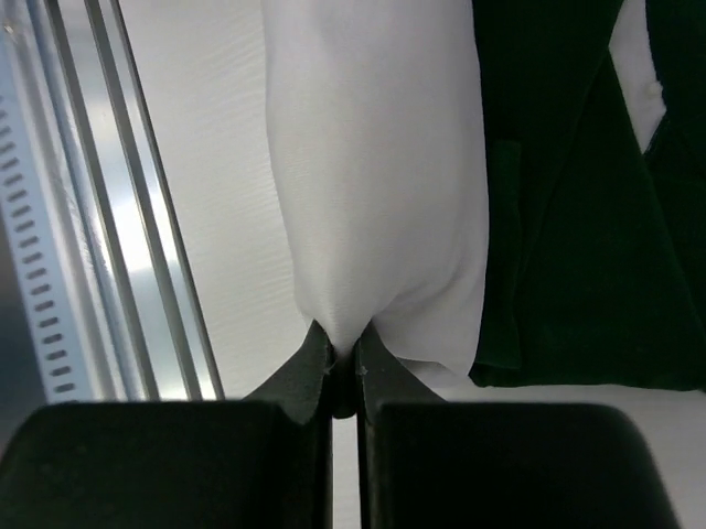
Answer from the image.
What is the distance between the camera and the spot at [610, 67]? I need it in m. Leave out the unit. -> 0.178
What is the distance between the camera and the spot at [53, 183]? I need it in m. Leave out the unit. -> 0.274
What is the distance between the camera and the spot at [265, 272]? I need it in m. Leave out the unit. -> 0.233
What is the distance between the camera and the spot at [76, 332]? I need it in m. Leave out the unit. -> 0.271
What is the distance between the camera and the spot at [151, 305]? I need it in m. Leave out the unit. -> 0.255
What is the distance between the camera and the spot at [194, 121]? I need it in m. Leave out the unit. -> 0.244
